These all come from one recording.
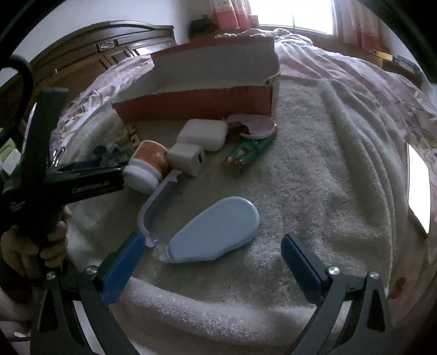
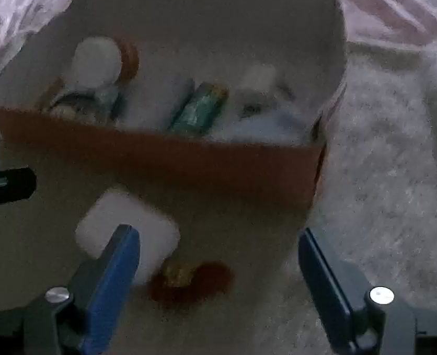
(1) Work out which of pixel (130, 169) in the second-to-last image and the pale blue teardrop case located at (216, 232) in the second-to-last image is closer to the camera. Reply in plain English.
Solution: The nearer to the camera, of pixel (130, 169) in the second-to-last image and the pale blue teardrop case located at (216, 232) in the second-to-last image, is the pale blue teardrop case located at (216, 232) in the second-to-last image.
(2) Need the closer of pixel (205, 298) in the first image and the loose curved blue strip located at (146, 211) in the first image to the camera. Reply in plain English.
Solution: Of pixel (205, 298) in the first image and the loose curved blue strip located at (146, 211) in the first image, the one in front from the camera's view is pixel (205, 298) in the first image.
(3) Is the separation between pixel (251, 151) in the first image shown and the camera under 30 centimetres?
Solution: Yep
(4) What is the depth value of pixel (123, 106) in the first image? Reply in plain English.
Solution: Pixel (123, 106) in the first image lies at roughly 24.1 centimetres from the camera.
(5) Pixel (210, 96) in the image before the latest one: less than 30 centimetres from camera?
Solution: Yep
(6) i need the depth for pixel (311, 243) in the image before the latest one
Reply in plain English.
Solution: The camera sees pixel (311, 243) in the image before the latest one at a depth of 11.1 centimetres.
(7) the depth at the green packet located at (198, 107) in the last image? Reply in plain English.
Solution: Measured from the camera, the green packet located at (198, 107) in the last image is 22.1 centimetres away.
